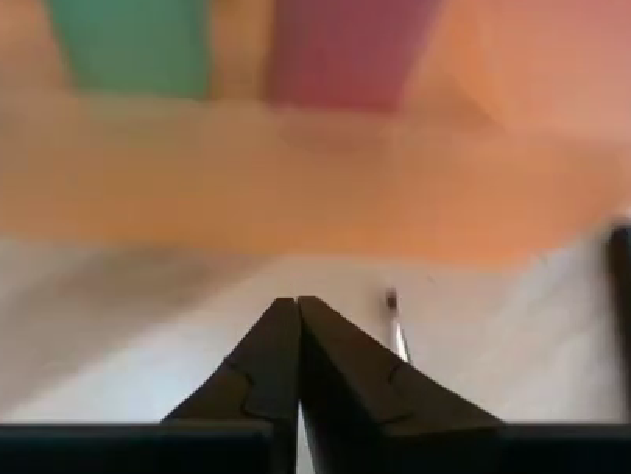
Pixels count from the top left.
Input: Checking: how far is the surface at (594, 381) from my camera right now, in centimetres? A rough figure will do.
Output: The camera is 16 centimetres from the surface at (594, 381).
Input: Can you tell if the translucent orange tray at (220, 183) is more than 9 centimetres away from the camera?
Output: Yes
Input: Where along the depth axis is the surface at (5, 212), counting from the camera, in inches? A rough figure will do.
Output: About 6 inches from the camera.
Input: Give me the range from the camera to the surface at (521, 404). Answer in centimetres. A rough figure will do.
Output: Roughly 15 centimetres from the viewpoint.
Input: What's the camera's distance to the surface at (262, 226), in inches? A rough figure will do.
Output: Roughly 6 inches from the viewpoint.
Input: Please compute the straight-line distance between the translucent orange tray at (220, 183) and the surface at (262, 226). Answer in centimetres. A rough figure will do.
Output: Roughly 2 centimetres in a straight line.
